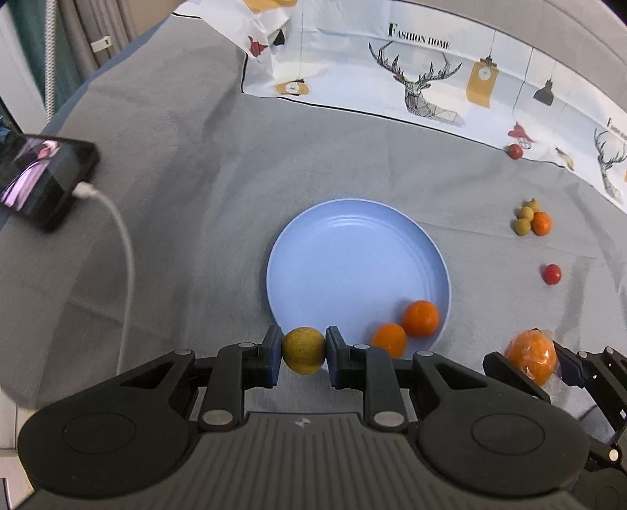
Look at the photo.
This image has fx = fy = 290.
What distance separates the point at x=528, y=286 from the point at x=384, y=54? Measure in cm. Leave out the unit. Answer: 48.3
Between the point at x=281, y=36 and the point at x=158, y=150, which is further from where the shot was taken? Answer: point at x=281, y=36
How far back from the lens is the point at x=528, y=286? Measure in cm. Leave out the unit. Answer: 31.8
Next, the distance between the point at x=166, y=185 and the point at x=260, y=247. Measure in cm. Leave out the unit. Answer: 12.4
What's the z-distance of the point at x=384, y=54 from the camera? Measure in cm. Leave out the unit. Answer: 44.8
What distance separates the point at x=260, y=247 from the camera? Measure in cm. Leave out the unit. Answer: 32.0
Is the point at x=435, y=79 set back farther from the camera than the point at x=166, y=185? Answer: Yes
